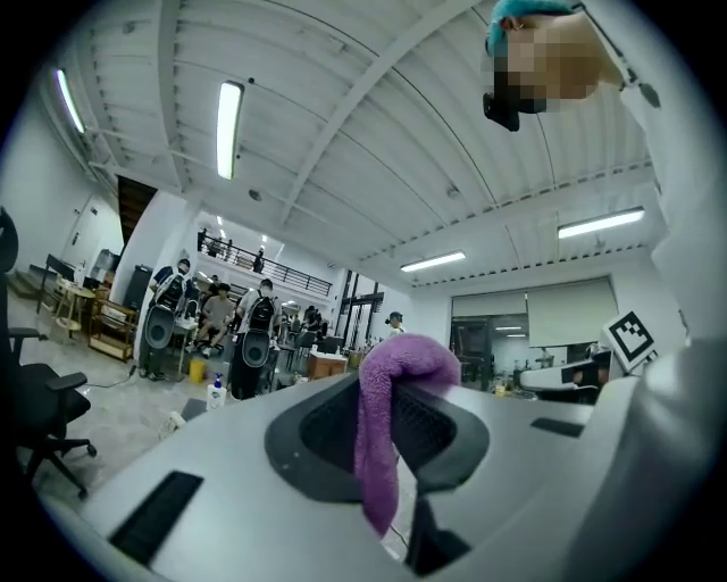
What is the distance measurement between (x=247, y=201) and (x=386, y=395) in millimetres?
3334

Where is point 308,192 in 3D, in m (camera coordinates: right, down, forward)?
(-0.786, -1.306, 2.079)

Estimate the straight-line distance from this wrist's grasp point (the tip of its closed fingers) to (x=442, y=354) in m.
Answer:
0.043

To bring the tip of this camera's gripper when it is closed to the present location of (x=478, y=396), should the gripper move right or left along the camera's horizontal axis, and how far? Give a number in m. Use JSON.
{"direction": "right", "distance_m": 0.041}

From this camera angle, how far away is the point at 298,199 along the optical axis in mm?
2222

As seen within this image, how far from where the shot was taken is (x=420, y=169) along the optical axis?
59.30 inches

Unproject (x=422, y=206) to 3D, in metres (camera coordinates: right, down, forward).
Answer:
(0.704, -1.053, 2.001)

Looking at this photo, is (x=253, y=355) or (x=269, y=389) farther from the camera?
(x=269, y=389)

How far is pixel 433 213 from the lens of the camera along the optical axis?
2.070m

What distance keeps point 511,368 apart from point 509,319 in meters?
1.019

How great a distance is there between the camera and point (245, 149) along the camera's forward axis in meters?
1.405

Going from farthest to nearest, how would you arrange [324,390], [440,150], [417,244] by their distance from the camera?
[417,244]
[440,150]
[324,390]

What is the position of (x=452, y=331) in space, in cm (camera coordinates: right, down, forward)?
(206.8, 101.9, 380.9)

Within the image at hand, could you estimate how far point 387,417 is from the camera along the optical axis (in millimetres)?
87

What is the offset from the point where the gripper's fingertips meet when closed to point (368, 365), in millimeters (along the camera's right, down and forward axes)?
(-7, -10, -17)

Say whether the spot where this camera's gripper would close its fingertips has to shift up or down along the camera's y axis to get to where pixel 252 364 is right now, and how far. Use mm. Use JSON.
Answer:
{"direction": "down", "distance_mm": 823}

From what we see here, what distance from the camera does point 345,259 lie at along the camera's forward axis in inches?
141.71

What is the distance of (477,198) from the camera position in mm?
1644

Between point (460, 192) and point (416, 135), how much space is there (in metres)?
0.825

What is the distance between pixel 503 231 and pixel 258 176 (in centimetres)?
345.7

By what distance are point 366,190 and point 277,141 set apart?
1.144 m

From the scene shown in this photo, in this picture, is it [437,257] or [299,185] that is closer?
[299,185]

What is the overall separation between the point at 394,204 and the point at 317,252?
6.057ft

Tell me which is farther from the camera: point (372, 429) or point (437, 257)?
point (437, 257)

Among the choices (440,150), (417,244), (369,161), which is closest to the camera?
(440,150)

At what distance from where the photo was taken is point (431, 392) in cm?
7.0

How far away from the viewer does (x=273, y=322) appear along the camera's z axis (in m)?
1.980
